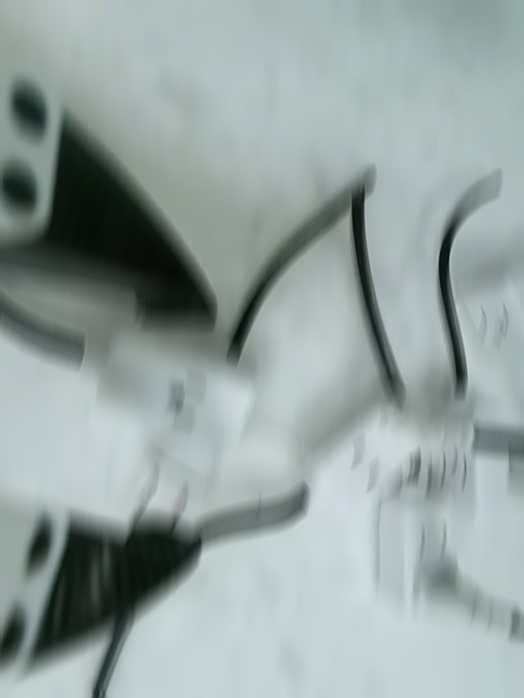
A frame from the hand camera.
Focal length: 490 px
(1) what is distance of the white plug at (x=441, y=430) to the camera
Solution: Close to 17.8 centimeters.
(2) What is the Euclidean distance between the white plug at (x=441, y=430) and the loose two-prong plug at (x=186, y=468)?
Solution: Approximately 9.3 centimeters.
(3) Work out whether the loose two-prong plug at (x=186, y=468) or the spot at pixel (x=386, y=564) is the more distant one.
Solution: It would be the spot at pixel (x=386, y=564).
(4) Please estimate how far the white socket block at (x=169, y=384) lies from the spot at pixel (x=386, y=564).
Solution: My estimate is 12.4 centimeters.
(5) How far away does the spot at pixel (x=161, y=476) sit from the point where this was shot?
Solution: Estimated at 17.7 centimeters.
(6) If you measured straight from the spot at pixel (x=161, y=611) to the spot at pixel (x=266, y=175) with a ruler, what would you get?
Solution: 17.7 centimeters
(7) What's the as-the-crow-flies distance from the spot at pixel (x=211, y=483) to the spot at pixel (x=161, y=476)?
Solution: Just about 2.2 centimeters.
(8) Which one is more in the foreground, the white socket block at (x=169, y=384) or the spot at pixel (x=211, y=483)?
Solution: That would be the white socket block at (x=169, y=384).
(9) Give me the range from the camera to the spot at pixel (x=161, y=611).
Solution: About 18.1 centimeters from the camera.
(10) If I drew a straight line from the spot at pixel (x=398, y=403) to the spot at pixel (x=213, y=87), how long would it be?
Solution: Somewhere around 14.9 centimeters.
